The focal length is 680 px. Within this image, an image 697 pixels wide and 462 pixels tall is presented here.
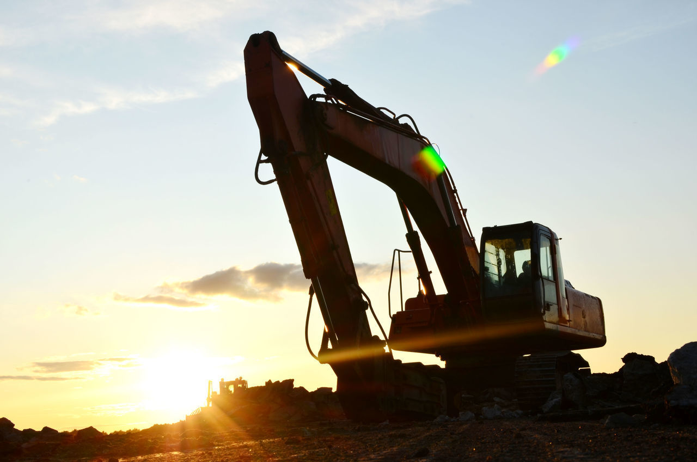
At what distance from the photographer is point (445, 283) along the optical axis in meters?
12.9

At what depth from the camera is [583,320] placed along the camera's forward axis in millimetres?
14195

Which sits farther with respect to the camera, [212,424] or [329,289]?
[212,424]

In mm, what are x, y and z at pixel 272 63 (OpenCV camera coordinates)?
(-995, -2193, 8867)

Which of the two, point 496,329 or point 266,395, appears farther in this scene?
point 266,395

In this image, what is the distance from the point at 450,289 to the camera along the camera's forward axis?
12.9 meters

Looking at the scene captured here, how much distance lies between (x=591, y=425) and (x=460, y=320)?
4129 mm

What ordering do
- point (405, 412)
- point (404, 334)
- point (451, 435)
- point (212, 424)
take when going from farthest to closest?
point (212, 424) → point (404, 334) → point (405, 412) → point (451, 435)

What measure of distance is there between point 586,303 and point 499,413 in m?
3.62

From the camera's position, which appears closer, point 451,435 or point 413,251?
point 451,435

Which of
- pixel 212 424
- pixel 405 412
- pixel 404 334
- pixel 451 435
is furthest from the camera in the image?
pixel 212 424

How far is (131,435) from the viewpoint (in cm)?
1298

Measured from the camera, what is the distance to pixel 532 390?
12.7 meters

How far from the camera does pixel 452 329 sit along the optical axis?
42.8ft

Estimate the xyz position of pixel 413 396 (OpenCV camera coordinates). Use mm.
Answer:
(1045, 2654, 10875)

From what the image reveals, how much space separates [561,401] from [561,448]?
552 centimetres

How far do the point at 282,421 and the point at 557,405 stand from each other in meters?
7.93

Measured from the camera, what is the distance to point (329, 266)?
30.5 ft

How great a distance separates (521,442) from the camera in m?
7.47

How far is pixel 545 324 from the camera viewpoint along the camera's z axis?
11.6 m

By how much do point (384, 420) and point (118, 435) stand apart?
225 inches

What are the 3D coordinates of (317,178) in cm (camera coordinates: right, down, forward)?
(-43, -73, 935)

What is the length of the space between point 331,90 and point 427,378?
16.9 ft
